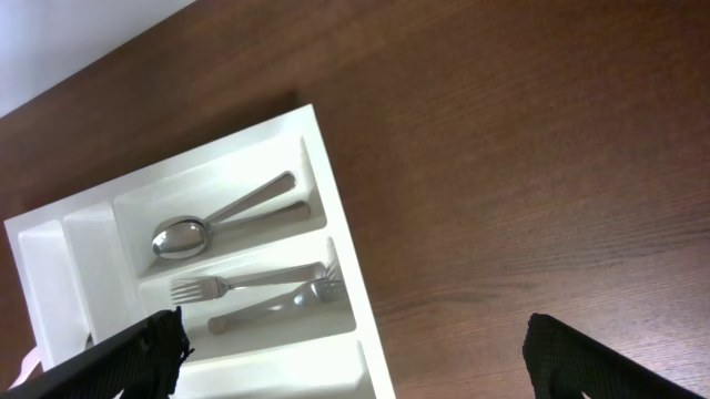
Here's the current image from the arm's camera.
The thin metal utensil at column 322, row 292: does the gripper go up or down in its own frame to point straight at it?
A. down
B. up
A

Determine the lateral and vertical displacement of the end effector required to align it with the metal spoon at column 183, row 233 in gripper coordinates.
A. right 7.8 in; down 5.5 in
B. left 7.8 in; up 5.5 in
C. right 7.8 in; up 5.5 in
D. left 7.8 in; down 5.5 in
D

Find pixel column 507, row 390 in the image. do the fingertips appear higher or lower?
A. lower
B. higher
B

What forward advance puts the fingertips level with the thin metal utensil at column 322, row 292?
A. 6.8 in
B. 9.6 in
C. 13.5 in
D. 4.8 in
B

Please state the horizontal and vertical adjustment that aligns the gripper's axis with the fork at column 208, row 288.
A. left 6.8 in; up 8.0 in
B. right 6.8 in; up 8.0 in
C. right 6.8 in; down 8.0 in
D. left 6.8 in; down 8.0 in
D

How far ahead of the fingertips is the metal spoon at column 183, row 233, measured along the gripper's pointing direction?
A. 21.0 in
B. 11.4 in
B

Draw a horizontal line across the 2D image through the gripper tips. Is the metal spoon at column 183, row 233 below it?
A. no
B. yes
A

